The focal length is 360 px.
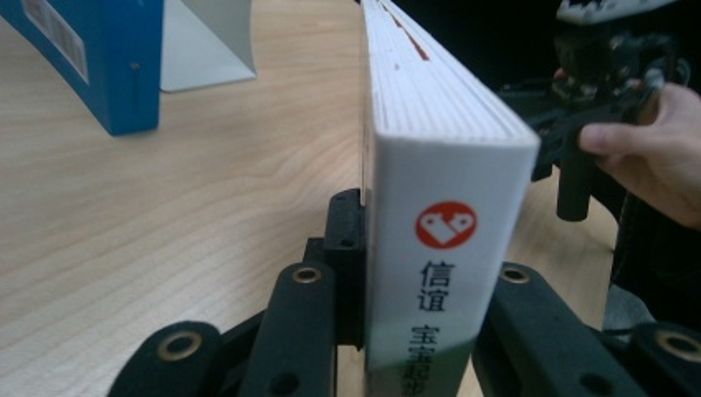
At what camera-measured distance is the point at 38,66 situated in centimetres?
21.9

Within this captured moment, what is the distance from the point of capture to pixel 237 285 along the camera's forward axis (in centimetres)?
18.7

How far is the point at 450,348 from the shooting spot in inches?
2.65

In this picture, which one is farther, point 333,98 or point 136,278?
point 333,98

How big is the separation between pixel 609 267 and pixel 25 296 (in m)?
0.455

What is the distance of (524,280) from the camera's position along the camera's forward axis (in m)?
0.072

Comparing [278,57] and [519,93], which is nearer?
[519,93]

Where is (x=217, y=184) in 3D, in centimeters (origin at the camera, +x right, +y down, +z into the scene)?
(-8.3, -0.9, 22.1)

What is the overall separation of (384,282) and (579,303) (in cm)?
32.2

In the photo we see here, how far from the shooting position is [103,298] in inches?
6.16

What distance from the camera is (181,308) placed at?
168mm

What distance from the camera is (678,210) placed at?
9.86 inches

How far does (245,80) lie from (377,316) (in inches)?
11.05

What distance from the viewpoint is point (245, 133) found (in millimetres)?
260

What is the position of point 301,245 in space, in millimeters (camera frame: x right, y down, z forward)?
(-30, 29, 219)

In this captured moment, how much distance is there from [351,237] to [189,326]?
38 millimetres

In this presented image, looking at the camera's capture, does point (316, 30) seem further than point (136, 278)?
Yes
